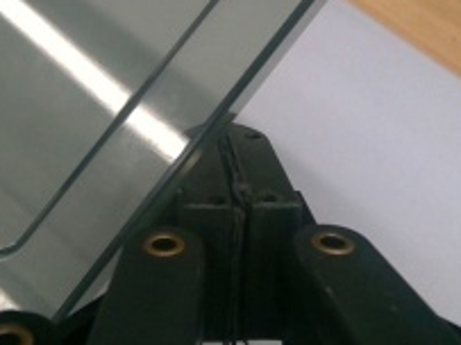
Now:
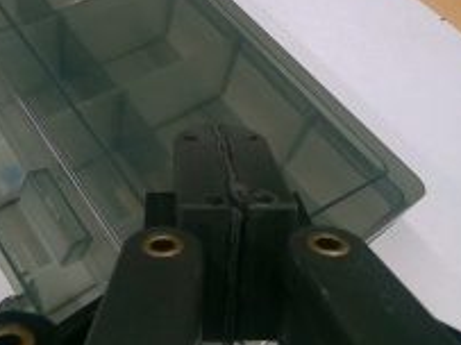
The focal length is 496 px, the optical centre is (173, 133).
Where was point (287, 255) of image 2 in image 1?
on the gripper
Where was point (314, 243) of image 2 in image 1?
on the gripper
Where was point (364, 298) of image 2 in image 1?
on the gripper
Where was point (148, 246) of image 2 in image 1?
on the gripper
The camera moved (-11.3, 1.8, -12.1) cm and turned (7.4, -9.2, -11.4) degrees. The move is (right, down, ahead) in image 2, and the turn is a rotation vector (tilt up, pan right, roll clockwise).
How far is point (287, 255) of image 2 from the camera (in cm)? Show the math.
Same point in image 1: it moves with the camera, so can't triangulate
Depth by eye ≈ 7.1 cm
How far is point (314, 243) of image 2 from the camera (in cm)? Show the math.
Same point in image 1: it moves with the camera, so can't triangulate
Depth by eye ≈ 7.1 cm
